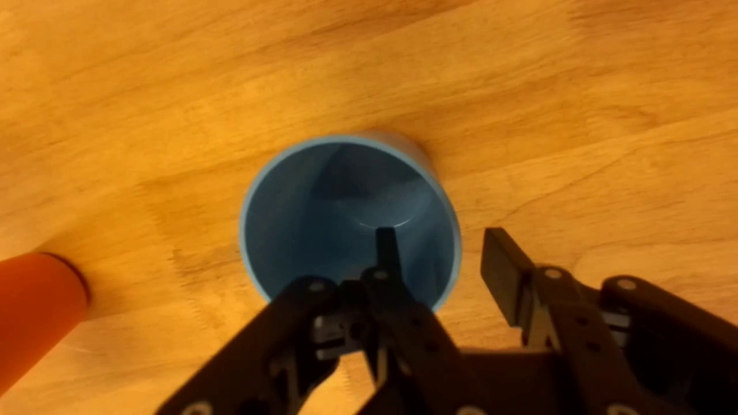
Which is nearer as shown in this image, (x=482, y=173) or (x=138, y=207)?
(x=482, y=173)

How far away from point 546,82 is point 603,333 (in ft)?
0.43

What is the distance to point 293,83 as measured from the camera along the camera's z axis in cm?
21.2

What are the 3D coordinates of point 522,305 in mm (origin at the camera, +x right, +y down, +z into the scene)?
(49, 31, 135)

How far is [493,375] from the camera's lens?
87 mm

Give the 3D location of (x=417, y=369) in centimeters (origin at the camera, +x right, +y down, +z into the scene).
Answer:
(0.9, 3.0, 8.1)

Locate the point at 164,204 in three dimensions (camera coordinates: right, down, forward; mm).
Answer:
(-121, -3, 249)

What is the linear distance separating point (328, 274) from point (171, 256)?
4.85 inches

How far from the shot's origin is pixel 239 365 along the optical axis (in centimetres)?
8.8

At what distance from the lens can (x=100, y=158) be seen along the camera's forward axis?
246 millimetres

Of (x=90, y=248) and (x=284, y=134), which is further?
(x=90, y=248)

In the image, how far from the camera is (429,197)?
21.7 cm

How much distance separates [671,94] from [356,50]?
0.14 m

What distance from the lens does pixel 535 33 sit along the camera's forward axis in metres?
0.18

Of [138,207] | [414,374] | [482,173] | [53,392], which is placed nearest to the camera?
[414,374]

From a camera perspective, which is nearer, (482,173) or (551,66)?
(551,66)

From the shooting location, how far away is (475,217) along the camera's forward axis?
0.714 feet

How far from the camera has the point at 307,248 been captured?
0.20m

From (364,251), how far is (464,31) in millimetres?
115

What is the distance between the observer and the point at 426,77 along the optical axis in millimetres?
199

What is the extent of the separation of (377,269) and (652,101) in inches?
5.89

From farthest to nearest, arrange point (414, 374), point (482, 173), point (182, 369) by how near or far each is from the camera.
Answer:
point (182, 369) → point (482, 173) → point (414, 374)

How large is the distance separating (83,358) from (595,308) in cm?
34.1
